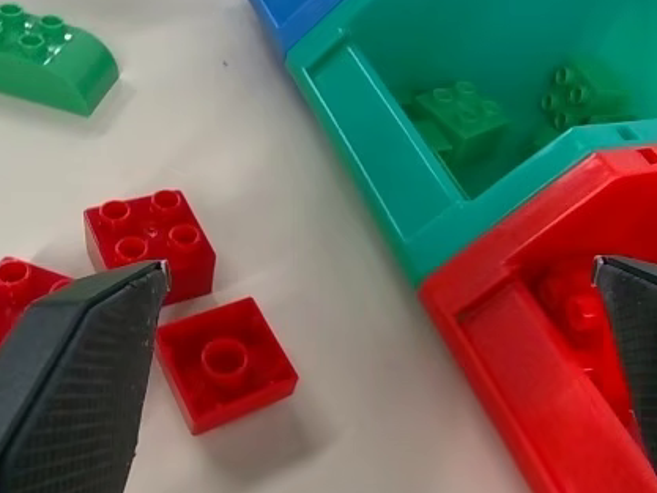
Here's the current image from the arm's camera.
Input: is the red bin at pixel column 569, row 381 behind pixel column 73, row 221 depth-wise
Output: no
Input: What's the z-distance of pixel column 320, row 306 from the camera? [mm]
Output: Pixel column 320, row 306 sits about 208 mm away.
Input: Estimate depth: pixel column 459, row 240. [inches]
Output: It's 7.0 in away.
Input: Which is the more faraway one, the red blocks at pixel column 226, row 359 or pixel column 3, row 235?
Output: My answer is pixel column 3, row 235.
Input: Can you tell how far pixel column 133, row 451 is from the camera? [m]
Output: 0.087 m.
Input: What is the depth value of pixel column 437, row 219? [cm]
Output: That's 18.4 cm.
